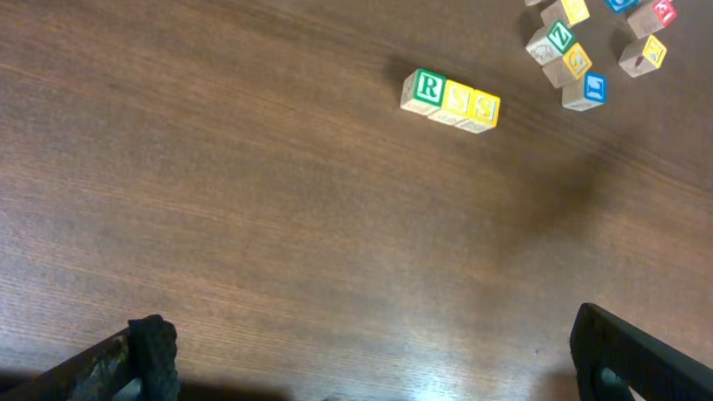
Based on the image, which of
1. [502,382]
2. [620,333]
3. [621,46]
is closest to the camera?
[620,333]

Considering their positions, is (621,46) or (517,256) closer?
(517,256)

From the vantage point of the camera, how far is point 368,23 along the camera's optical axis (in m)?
0.37

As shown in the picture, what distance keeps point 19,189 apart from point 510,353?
0.46 m

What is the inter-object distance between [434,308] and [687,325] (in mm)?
361

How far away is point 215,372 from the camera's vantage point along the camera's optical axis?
0.31 metres

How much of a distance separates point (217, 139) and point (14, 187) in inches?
5.77

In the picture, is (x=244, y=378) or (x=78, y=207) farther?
(x=244, y=378)

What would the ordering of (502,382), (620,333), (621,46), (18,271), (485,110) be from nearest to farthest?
1. (620,333)
2. (18,271)
3. (485,110)
4. (502,382)
5. (621,46)

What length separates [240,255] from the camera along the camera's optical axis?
1.056 ft

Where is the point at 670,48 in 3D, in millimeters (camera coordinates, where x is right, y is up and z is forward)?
(413, 200, 490)

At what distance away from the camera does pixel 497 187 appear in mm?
400

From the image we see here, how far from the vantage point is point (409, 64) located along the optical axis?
377 mm

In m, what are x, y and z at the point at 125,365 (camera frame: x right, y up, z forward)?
(-0.046, -0.033, 0.076)

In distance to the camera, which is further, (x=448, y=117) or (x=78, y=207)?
(x=448, y=117)

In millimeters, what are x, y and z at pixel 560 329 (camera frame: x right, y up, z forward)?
(226, -143, 416)

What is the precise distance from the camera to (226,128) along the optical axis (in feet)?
1.06

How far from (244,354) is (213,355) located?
0.03 meters

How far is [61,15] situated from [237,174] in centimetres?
17.8

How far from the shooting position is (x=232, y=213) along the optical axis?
32.2cm

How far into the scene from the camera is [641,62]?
442 mm

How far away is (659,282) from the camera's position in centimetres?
46.2

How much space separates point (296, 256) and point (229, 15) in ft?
0.71
